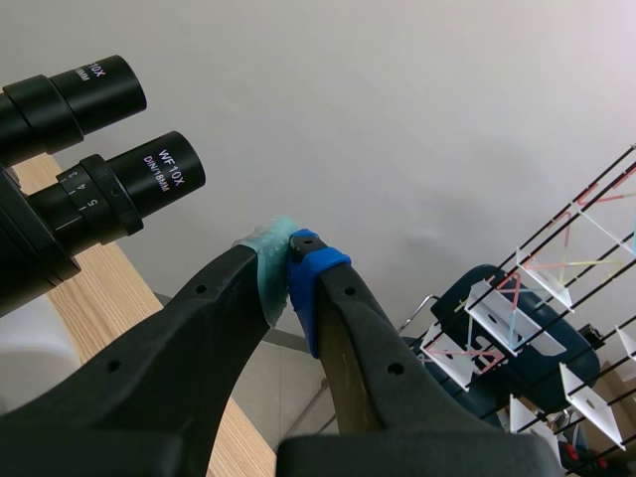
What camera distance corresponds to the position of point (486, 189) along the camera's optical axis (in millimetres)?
1156

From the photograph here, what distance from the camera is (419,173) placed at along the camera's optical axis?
1124 millimetres

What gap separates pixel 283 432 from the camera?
1.409m

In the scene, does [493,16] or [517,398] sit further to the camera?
[517,398]

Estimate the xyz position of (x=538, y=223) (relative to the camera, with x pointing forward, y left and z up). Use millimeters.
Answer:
(1231, -682, 43)

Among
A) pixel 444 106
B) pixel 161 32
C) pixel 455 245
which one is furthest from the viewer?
pixel 455 245

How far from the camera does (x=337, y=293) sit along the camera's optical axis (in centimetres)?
8.9

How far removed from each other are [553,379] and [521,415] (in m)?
0.128

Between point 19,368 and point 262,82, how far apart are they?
86.5 centimetres

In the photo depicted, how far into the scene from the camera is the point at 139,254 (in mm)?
1242

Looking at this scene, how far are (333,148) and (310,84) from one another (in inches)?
7.21

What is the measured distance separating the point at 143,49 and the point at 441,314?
102.3cm

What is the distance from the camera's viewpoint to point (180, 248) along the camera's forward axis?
49.17 inches

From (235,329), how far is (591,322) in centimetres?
167.0

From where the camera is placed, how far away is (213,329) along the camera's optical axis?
0.278ft

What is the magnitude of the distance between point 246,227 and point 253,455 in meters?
0.828

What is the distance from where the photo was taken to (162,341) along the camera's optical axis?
69mm

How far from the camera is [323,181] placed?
1130mm

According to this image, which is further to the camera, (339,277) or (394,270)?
(394,270)

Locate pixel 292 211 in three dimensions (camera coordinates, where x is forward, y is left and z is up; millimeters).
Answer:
(1191, 97, 77)

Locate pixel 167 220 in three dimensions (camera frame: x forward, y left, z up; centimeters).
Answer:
(117.1, 47.4, 4.9)

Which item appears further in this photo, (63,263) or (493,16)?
(493,16)

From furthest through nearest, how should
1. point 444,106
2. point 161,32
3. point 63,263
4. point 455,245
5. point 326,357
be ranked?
point 455,245 → point 444,106 → point 161,32 → point 63,263 → point 326,357
